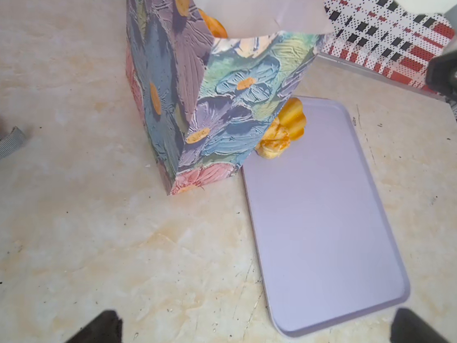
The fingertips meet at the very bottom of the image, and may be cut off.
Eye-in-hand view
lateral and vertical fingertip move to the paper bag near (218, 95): 2.9cm left, then 3.4cm up
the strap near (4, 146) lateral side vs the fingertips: left
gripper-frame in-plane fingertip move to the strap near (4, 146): 28.6cm left, then 3.6cm down
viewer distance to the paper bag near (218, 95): 23.4cm
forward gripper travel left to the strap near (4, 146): 23.9cm
